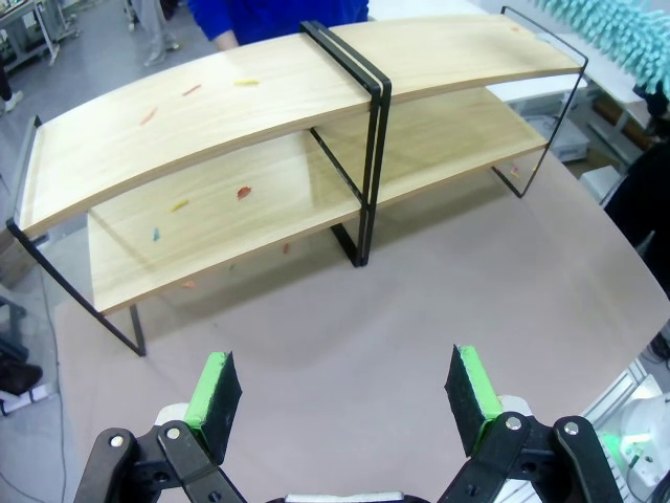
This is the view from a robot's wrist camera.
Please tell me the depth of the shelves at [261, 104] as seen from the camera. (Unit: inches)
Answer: 14.8 inches.
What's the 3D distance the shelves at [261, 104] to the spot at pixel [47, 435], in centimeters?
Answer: 150.0 centimeters.
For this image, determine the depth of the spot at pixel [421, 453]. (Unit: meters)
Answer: 0.504 meters.
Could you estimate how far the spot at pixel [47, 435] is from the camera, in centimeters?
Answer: 105.0 centimeters.
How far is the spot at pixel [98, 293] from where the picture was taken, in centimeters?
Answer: 45.2 centimeters.
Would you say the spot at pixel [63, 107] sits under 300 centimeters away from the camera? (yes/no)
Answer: Yes.
